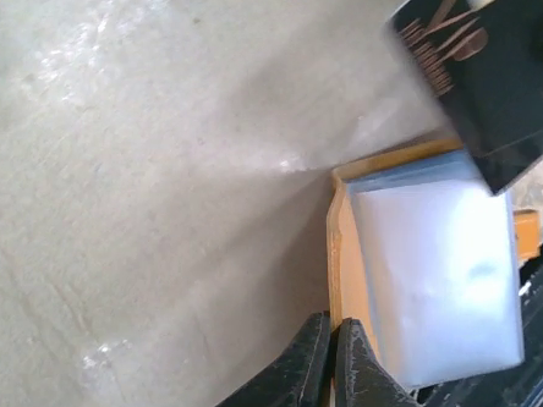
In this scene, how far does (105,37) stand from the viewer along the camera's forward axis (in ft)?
0.583

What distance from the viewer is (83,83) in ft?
0.580

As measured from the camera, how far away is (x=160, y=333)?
0.194 meters

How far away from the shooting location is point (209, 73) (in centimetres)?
19.1

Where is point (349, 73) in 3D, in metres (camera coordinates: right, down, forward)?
(0.032, -0.052, 0.212)

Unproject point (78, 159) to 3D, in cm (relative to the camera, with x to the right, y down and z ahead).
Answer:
(-5.9, -1.3, 17.8)

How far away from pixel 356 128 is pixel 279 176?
39 millimetres

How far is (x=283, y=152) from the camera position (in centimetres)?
20.4

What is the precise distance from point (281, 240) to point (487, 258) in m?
0.086

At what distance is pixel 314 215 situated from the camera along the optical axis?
212 millimetres

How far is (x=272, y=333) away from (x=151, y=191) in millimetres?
72

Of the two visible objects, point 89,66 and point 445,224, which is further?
point 445,224

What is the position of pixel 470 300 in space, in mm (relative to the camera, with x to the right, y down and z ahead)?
(83, 40, 209)

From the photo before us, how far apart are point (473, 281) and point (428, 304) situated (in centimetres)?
2.2

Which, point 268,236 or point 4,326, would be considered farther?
point 268,236

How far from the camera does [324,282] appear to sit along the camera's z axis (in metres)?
0.218

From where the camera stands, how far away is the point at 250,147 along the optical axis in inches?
7.83

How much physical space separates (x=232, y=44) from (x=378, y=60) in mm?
61

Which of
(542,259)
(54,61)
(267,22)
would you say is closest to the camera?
(54,61)

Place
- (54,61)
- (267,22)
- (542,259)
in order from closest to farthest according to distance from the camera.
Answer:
(54,61), (267,22), (542,259)

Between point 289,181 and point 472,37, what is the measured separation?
0.096 meters

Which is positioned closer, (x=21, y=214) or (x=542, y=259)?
(x=21, y=214)

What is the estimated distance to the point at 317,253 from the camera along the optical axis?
0.215m
